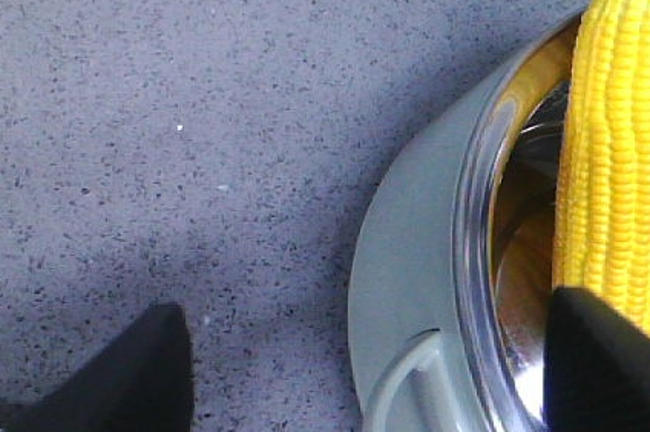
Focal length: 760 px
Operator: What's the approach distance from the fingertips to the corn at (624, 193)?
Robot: 5.5 inches
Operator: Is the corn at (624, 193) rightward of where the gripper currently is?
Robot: yes
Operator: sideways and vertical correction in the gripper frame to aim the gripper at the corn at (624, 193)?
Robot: right 3.7 inches and down 1.5 inches
